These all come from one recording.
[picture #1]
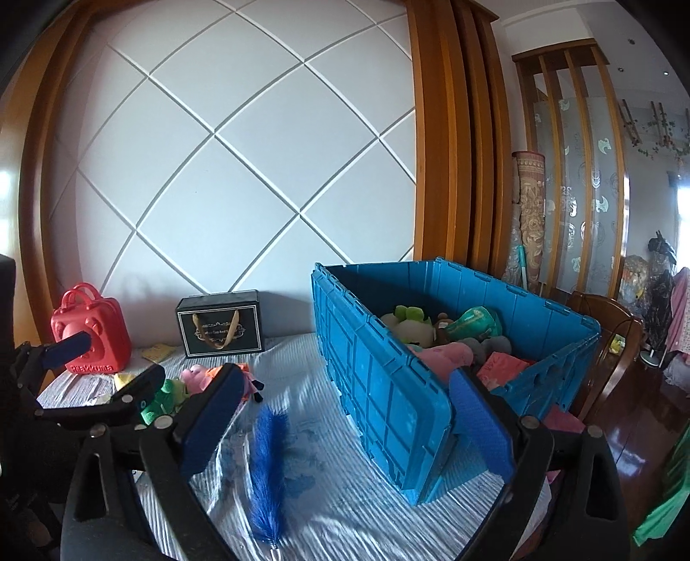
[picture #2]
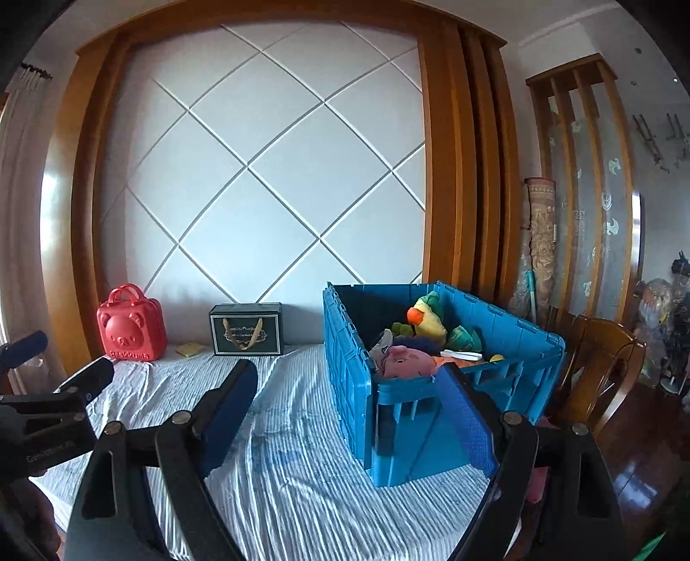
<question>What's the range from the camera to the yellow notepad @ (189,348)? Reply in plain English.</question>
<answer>96.0 centimeters.</answer>
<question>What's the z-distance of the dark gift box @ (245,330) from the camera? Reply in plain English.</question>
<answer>The depth is 94.1 centimeters.</answer>
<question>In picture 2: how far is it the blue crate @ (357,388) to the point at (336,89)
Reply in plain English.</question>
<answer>Close to 114.8 centimeters.</answer>
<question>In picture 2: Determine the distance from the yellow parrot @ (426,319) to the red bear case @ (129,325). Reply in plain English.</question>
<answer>It's about 101.7 centimeters.</answer>
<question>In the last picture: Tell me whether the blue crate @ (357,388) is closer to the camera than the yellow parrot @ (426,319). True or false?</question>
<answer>true</answer>
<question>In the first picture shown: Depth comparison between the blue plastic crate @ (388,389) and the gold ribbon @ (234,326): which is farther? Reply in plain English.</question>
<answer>the gold ribbon</answer>
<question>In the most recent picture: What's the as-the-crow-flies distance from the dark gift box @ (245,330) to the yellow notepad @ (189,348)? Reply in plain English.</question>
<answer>Straight line: 29.6 centimeters.</answer>
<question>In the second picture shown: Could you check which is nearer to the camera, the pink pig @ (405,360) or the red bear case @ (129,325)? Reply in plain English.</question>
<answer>Should be the pink pig.</answer>
